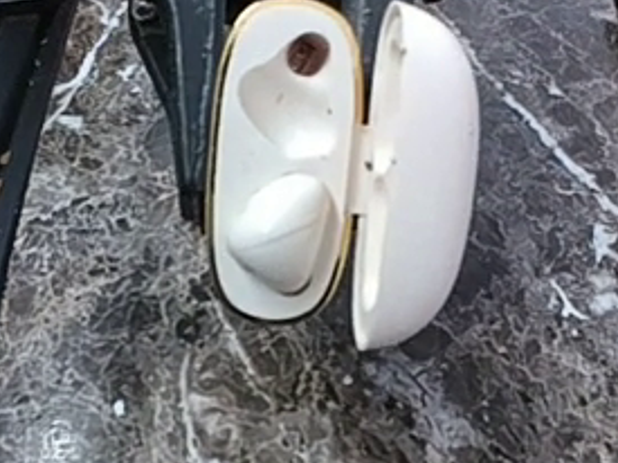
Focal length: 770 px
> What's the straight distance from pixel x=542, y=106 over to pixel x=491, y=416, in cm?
Roughly 16.1 cm.
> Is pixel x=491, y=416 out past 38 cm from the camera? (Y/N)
N
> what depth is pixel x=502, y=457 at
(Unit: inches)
Its depth is about 7.6 in.
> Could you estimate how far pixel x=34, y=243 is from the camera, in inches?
It's about 9.8 in away.
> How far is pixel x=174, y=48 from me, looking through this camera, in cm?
The camera is 13.5 cm from pixel x=174, y=48.
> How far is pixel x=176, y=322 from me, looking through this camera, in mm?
225 mm from the camera.
